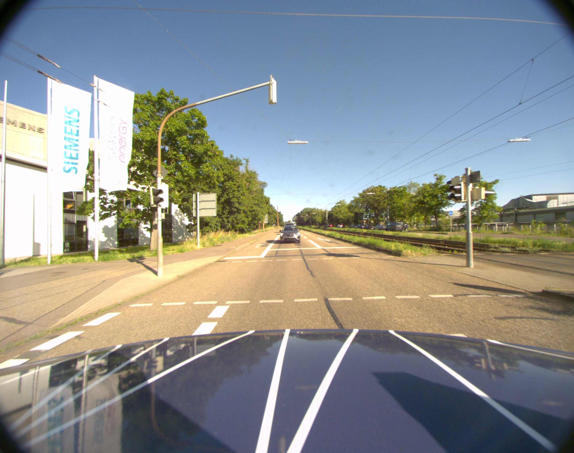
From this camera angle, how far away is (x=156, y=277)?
6.63m

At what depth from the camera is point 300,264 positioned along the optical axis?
868 centimetres

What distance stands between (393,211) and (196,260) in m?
56.9

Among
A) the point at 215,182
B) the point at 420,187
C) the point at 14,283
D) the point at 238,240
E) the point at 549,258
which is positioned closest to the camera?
the point at 14,283

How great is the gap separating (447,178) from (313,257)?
38069 millimetres

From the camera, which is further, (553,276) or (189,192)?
(189,192)

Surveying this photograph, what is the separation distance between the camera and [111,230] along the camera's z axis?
80.2 ft

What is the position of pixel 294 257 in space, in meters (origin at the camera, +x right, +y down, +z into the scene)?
(0.33, 1.53, 10.61)

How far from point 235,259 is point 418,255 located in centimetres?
901

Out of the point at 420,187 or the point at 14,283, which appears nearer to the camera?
the point at 14,283

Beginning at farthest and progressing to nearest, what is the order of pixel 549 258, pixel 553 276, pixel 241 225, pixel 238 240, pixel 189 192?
pixel 241 225 → pixel 189 192 → pixel 238 240 → pixel 549 258 → pixel 553 276

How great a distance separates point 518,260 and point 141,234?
37248 mm

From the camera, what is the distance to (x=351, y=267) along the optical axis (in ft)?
25.3

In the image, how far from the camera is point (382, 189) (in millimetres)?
59511

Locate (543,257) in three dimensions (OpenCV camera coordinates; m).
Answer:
(10.98, 1.25, 8.68)

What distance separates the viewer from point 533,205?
1789 inches

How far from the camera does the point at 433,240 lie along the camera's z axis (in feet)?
58.9

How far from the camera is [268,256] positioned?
38.3 ft

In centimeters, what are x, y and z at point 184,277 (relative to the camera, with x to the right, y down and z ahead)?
(-377, 176, 731)

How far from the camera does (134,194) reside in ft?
47.5

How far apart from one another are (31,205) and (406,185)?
63459mm

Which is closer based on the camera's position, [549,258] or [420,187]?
[549,258]

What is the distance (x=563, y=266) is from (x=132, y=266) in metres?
16.7
